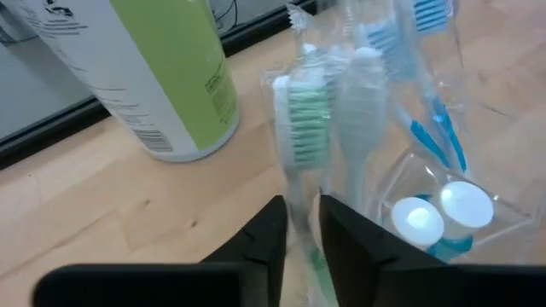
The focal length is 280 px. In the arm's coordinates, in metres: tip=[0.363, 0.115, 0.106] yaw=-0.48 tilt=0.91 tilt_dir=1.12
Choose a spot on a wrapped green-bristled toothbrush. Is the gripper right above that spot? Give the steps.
Wrapped green-bristled toothbrush: pixel (304, 128)
Where the gripper would land: (300, 206)
Gap right in the image ≈ 0.002 m
Gap up in the image ≈ 0.022 m
Image right, in the arm's axes = (cos(yaw), sin(yaw)) = (cos(-0.48), sin(-0.48)) = (0.887, -0.462)
Image up, in the arm's axes = (-sin(yaw), cos(yaw)) = (0.462, 0.887)
Move = gap right × image right + gap up × image up = 0.002 × (0.887, -0.462) + 0.022 × (0.462, 0.887) = (0.012, 0.019) m
New position = tip + move = (0.363, 0.115) + (0.012, 0.019) = (0.375, 0.134) m
Distance to move = √(0.012² + 0.019²) = 0.022 m
Lined up (within 0.02 m)? 0.022 ≥ 0.02, so no
